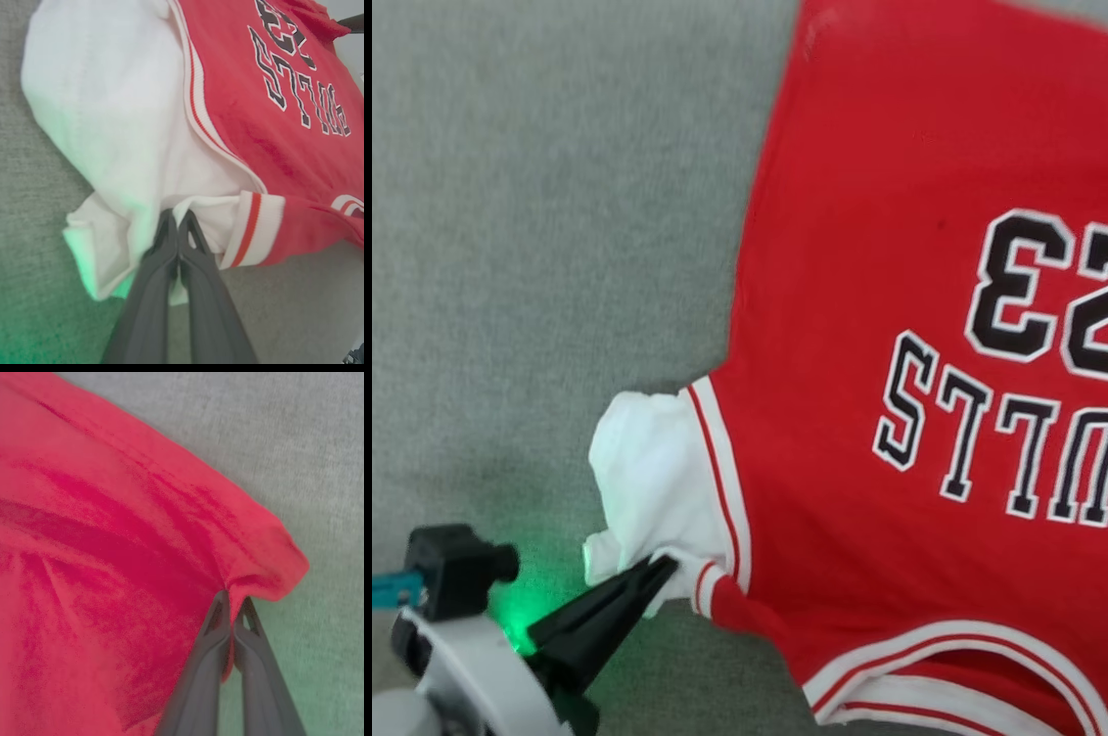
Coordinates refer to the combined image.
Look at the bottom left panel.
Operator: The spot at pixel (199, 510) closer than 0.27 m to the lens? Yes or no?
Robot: Yes.
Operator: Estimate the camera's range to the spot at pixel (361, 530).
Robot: About 0.105 m.
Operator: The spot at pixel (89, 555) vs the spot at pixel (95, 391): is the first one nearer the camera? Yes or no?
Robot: Yes.
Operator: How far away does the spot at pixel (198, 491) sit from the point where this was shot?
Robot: About 0.115 m.
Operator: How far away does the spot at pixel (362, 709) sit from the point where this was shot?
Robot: About 0.092 m.
